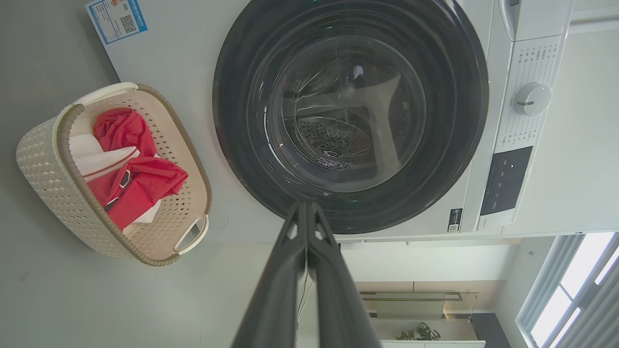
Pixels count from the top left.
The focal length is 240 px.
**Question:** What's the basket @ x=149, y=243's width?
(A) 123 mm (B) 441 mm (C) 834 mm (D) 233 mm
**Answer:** D

